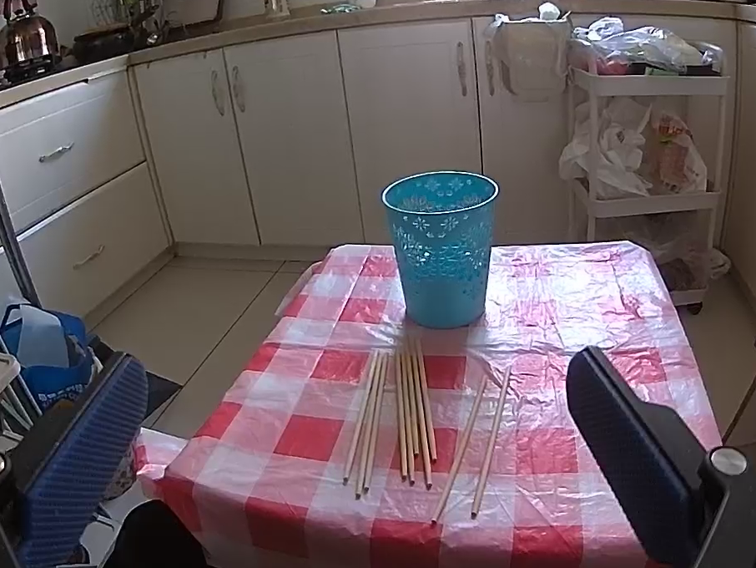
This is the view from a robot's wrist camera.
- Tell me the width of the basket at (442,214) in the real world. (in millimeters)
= 109
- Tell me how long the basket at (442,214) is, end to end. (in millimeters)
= 194
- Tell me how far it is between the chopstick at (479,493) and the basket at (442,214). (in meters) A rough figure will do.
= 0.28
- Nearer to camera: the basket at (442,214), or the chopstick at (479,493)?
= chopstick
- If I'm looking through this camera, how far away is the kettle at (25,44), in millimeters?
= 1384
